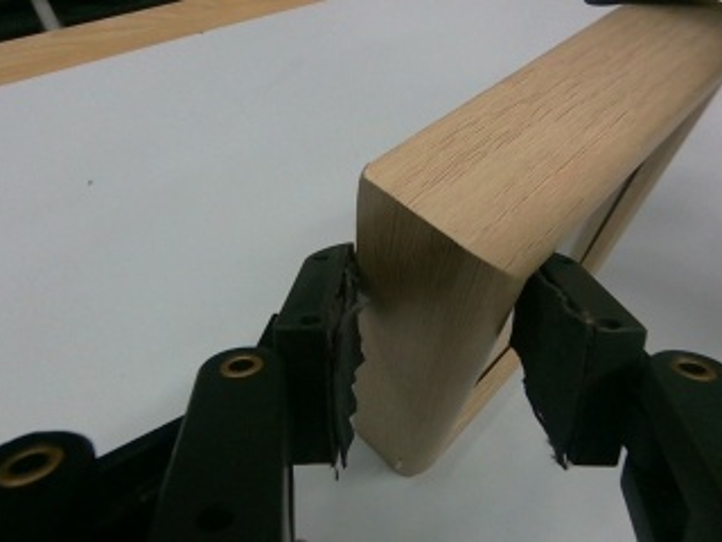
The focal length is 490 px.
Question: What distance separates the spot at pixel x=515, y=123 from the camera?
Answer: 9.0cm.

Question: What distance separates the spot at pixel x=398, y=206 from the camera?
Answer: 8.1cm.

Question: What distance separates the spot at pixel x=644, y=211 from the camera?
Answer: 24.7cm.

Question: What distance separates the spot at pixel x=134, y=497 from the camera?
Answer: 6.6cm.

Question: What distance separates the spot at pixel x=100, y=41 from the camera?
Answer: 37.6cm.

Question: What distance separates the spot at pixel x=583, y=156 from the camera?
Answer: 8.5cm.

